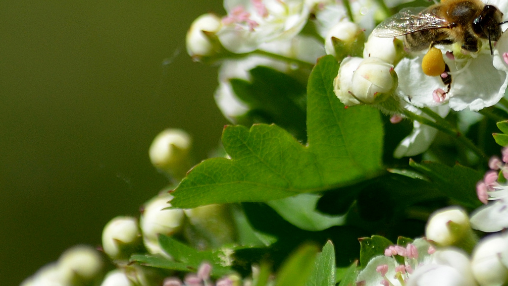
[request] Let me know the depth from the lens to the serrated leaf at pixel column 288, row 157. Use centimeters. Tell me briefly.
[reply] Roughly 12.3 cm.
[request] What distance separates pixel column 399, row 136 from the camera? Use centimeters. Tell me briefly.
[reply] 13.1 cm.
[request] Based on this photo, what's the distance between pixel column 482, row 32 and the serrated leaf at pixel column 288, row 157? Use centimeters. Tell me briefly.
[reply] Around 2.5 cm.
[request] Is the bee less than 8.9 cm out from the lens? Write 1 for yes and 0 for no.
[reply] 0
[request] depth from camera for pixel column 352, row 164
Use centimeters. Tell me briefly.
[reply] About 12.6 cm.
